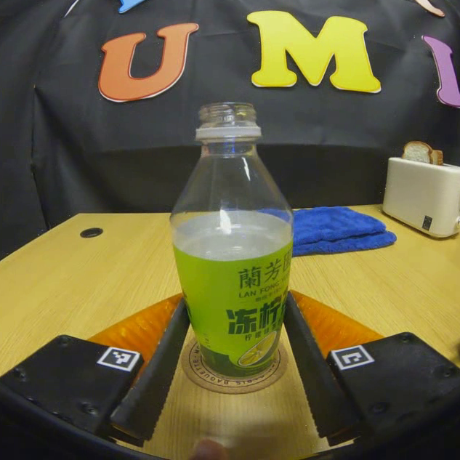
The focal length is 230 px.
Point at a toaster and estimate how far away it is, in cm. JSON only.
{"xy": [426, 193], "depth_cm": 32.9}
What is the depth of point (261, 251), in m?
0.092
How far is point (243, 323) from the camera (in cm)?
9.8
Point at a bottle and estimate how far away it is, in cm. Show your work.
Position in the image: (232, 214)
Edges: (173, 240), (292, 240)
Size in the image = 292 - 173 = 119 px
Physical size ≈ 5.3 cm
Distance = focal length * physical size / size in the image = 230 * 5.3 / 119 = 10.2 cm
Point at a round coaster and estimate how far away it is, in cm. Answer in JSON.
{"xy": [207, 378], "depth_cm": 12.0}
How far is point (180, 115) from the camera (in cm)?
48.3
